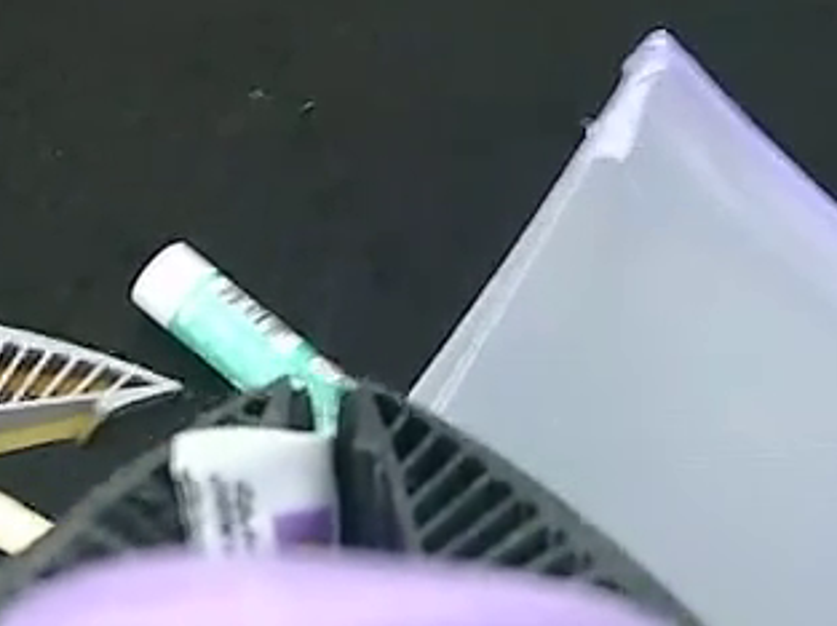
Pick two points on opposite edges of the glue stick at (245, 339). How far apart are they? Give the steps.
Actual size ≈ 2.0 cm
Opposite edges: (220, 371), (269, 310)
Size in pixels = √((269 − 220)² + (371 − 310)²) = 78 px
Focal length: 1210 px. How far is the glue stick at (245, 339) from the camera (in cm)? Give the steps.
Depth = focal length × actual size ÷ size in pixels = 1210 × 2.0 ÷ 78 = 31.0 cm
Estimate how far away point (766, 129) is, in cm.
36.9
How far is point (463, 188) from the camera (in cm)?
35.1
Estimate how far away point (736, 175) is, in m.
0.361
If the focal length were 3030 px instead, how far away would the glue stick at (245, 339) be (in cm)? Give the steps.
Depth = focal length × actual size ÷ size in pixels = 3030 × 2.0 ÷ 78 = 77.7 cm
